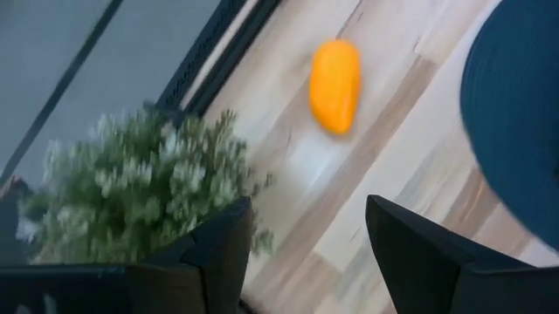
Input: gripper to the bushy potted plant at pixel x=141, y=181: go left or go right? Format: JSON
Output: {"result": "left"}
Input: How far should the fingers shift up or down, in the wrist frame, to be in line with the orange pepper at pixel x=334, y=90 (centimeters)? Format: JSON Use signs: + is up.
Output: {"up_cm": 2.1}
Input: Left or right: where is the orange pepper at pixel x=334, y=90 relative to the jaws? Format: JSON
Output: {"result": "right"}
